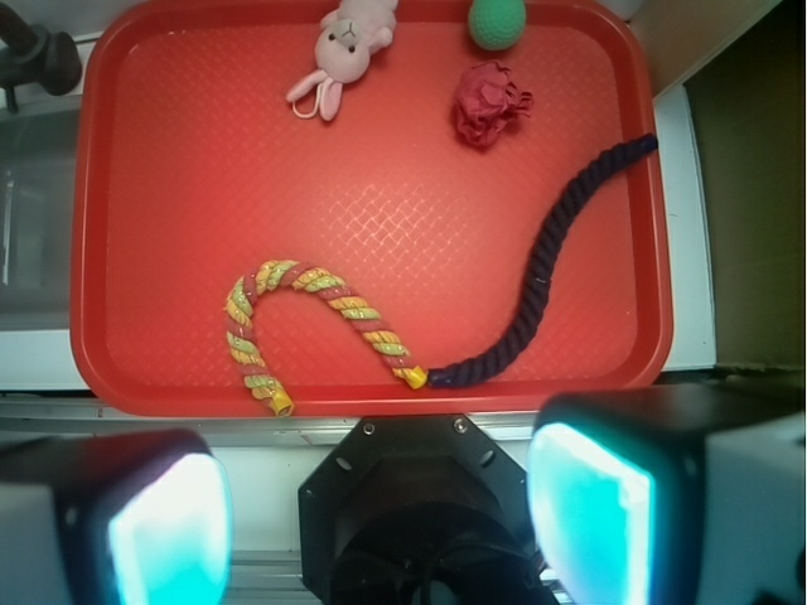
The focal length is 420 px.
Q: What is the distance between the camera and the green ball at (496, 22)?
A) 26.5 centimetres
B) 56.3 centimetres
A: A
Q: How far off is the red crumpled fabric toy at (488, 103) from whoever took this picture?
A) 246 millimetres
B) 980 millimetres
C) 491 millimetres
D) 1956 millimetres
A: A
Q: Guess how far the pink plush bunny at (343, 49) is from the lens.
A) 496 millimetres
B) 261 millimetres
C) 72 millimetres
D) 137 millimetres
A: B
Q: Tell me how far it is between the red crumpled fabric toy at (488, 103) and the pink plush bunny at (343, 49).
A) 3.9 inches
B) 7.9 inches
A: A
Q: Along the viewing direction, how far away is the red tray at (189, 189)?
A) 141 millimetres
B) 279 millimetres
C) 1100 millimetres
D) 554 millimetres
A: B
